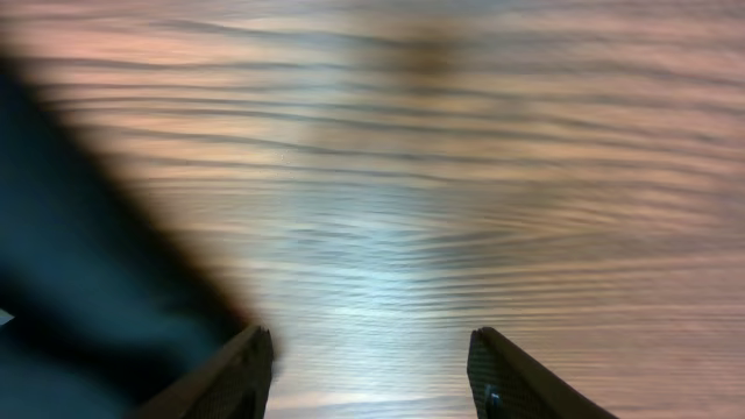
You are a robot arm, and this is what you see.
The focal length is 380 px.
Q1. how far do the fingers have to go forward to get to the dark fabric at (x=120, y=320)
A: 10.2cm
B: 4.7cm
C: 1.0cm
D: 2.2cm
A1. B

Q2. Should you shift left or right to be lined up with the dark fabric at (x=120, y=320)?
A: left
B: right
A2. A

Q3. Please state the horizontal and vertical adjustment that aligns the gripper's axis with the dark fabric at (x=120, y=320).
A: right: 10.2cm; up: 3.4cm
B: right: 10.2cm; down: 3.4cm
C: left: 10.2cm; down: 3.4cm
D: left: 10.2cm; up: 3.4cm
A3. C

